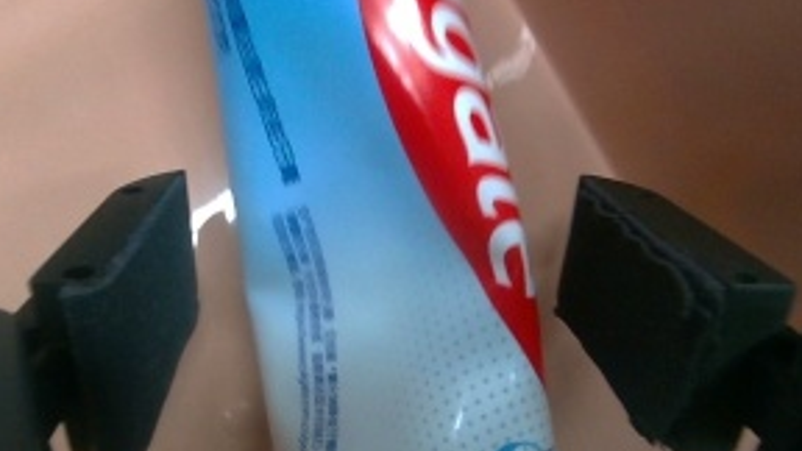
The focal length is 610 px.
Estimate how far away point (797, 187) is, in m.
0.128
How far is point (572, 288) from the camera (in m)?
0.110
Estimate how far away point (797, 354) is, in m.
0.071
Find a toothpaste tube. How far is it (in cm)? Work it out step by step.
Pixel: (391, 293)
Edges: (250, 291), (525, 250)
Size in pixels = √((525 - 250)² + (291 - 250)²) = 278 px
Real size ≈ 4.6 cm
Distance from the camera = focal length · real size / size in pixels = 610 · 4.6 / 278 = 10.1 cm
